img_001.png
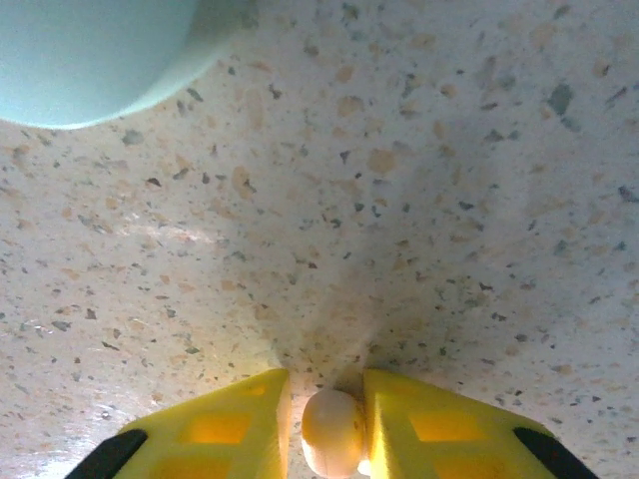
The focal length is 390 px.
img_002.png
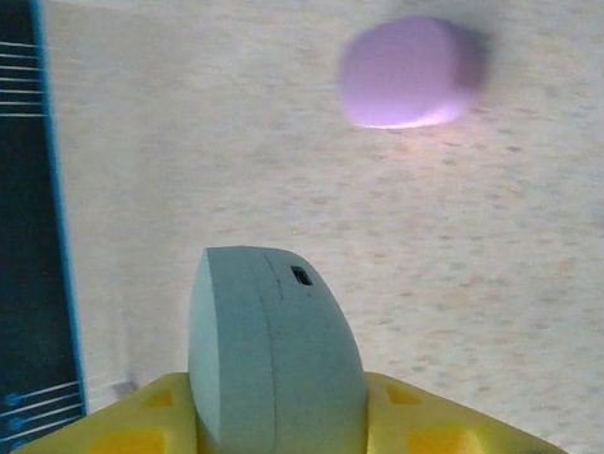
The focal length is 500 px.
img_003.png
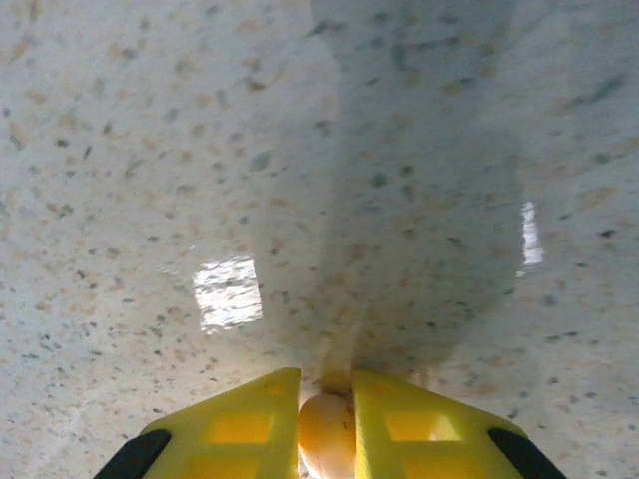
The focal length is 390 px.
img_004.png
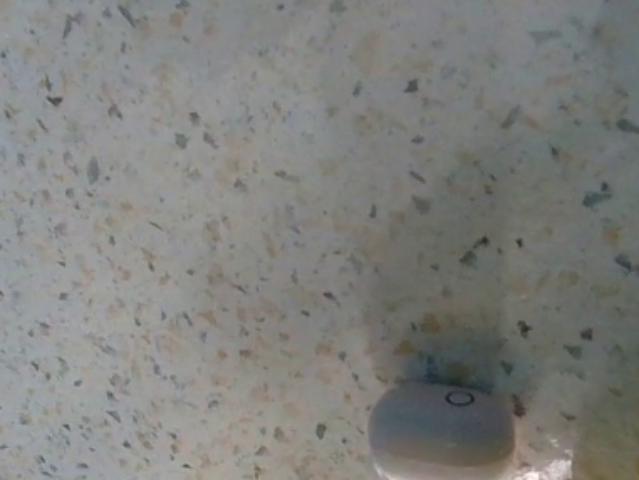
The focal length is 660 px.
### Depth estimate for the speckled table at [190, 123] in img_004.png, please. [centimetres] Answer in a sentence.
The speckled table at [190, 123] in img_004.png sits about 10.2 cm away.

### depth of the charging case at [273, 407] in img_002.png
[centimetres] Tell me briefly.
About 7.4 cm.

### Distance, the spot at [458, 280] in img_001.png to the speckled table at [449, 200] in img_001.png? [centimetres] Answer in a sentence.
I get 1.7 cm.

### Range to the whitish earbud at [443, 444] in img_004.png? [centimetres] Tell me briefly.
8.6 cm, roughly.

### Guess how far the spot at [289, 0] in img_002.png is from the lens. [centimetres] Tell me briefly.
27.2 cm from the camera.

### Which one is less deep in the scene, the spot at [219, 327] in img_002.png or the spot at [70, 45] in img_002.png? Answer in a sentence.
I'd say the spot at [219, 327] in img_002.png.

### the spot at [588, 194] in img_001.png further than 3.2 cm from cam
Yes.

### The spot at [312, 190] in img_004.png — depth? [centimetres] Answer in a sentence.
It's about 9.5 cm away.

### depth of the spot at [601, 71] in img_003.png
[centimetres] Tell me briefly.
About 5.3 cm.

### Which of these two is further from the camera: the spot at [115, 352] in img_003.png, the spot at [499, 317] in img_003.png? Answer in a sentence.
The spot at [115, 352] in img_003.png, it's more distant.

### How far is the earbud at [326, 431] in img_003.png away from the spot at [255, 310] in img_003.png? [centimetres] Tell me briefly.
Close to 3.1 cm.

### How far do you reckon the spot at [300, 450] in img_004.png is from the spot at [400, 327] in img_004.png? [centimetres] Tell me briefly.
About 3.4 cm apart.

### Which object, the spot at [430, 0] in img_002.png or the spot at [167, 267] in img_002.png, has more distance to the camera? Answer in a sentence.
The farther one is the spot at [167, 267] in img_002.png.

